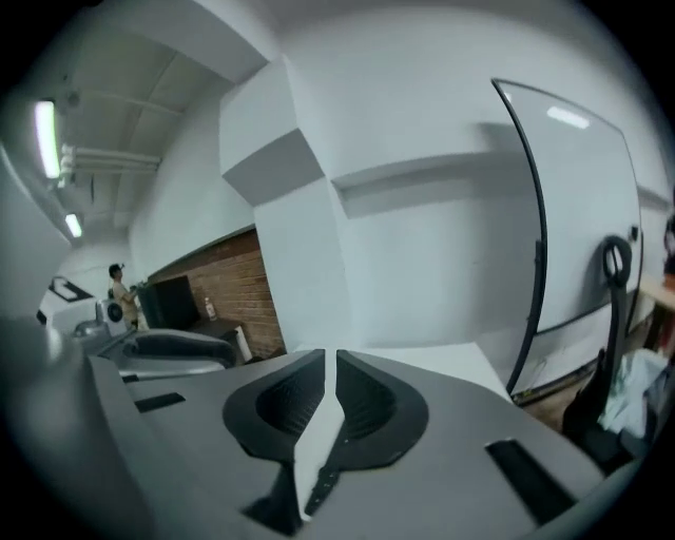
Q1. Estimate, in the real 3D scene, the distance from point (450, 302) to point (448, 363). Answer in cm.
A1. 31.1 cm.

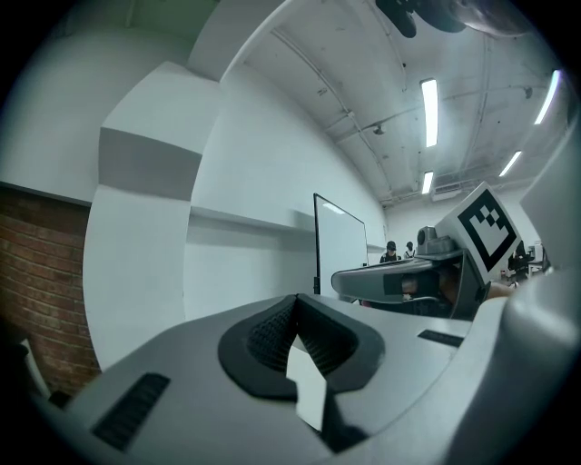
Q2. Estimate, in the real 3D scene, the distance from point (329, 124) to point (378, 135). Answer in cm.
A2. 87.4 cm.

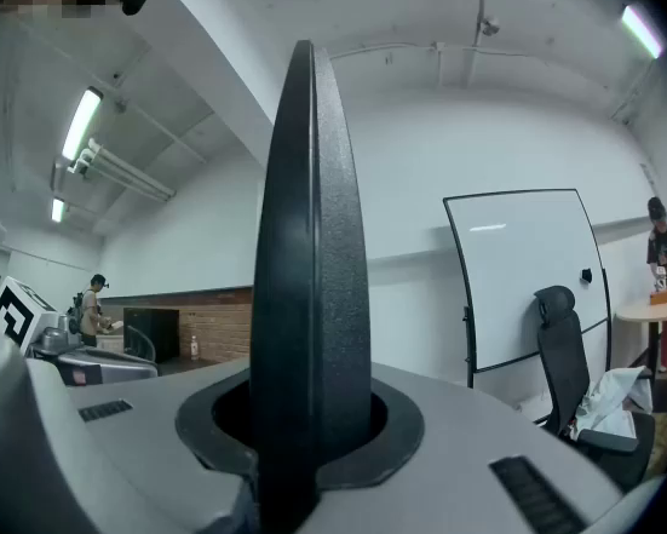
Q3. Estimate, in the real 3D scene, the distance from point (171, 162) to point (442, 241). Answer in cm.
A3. 285.1 cm.

